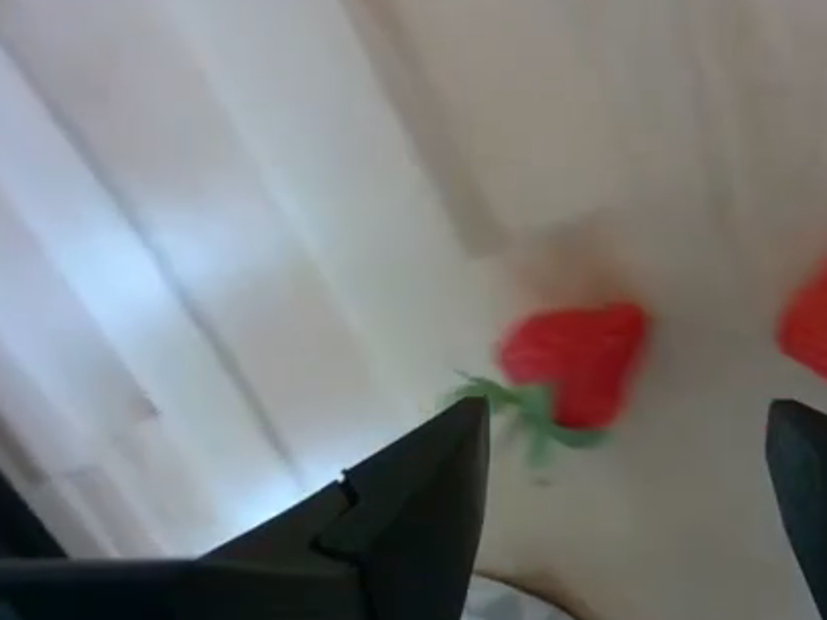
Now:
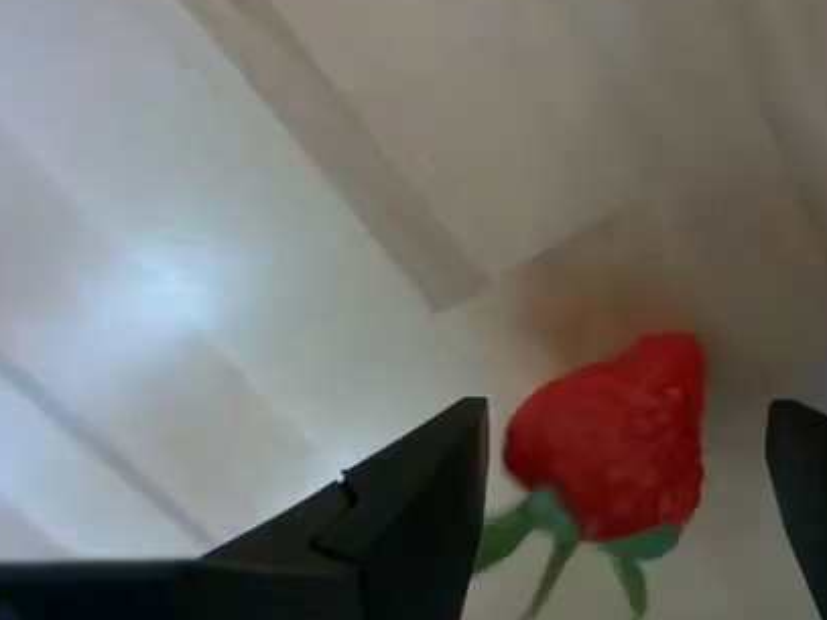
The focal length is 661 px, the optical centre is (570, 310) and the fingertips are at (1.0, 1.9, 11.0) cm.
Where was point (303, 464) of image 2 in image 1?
[365, 372]
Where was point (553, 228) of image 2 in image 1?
[559, 211]
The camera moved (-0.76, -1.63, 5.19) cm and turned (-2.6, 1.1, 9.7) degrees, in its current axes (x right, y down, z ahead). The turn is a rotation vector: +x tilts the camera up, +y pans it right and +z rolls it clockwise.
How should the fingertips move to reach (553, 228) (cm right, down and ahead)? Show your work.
In image 1: (559, 211)
Lens distortion: small
Without the rotation = (559, 211) rotated by (2.6, -1.1, -9.7) degrees = (527, 185)
Disparity in y = 185 - 228 = -43 px
Pixels from centre = 185 - 310 = -125 px
Depth = (focal length * move down - pixels from centre * move ahead) / disparity = (661 * (-1.63) - (-125) * 5.19) / (-43) = (-1077.43 - (-648.75)) / (-43) = -428.68 / (-43) = 10.0 cm
Right of the camera = (x - centre x) * depth / focal length = (553 - 570) * 10.0 / 661 = -0.3 cm
Down from the camera = (y - centre y) * depth / focal length = (228 - 310) * 10.0 / 661 = -1.2 cm
Offset = (right, down, depth) - fingertips = (-0.3, -1.2, 10.0) - (1.0, 1.9, 11.0) = (-1.3, -3.1, -1.0) cm
Is that point where the fingertips would close? no
